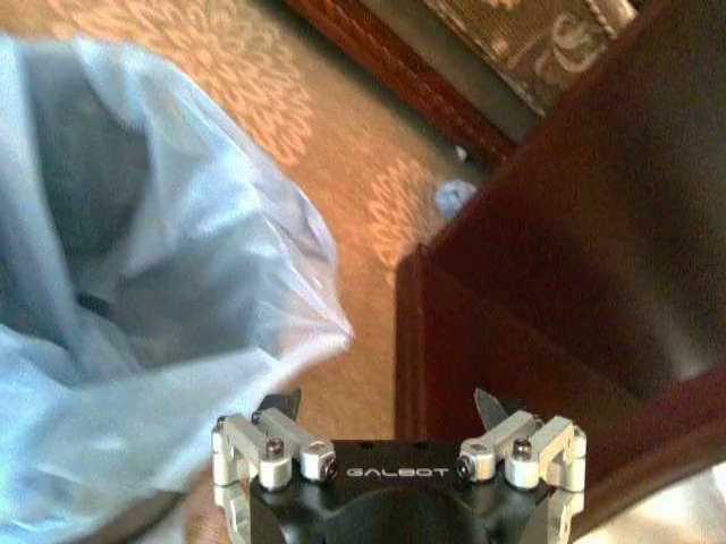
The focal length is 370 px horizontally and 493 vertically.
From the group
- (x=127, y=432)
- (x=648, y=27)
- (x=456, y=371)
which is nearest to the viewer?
(x=127, y=432)

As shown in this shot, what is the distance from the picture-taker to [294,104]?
0.782m

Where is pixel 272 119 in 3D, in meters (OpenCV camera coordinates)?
(-0.186, -0.235, 0.732)

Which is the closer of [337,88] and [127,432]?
[127,432]

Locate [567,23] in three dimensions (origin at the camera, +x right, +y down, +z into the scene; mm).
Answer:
(395, -375, 720)

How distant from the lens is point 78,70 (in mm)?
242

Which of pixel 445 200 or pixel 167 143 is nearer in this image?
pixel 167 143

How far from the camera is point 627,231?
635 millimetres

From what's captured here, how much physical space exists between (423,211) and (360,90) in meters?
0.289

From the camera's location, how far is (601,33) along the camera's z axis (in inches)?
29.04

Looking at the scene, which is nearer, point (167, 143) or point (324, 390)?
point (167, 143)

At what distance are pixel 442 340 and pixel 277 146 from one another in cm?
41.4

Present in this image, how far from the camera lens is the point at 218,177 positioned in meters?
0.274

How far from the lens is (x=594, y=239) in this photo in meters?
0.652

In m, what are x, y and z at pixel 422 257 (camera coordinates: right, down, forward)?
(0.106, -0.028, 0.704)

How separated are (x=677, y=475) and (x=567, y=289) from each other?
0.479 m

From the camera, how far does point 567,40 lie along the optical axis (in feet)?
2.415

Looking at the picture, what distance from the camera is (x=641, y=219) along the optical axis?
0.617 m

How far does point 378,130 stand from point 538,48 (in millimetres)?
372

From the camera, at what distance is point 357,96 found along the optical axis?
928 millimetres

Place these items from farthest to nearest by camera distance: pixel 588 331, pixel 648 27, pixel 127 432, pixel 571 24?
pixel 588 331 > pixel 571 24 > pixel 648 27 > pixel 127 432

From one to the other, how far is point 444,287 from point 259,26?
588mm

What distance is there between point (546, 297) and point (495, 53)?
0.386m
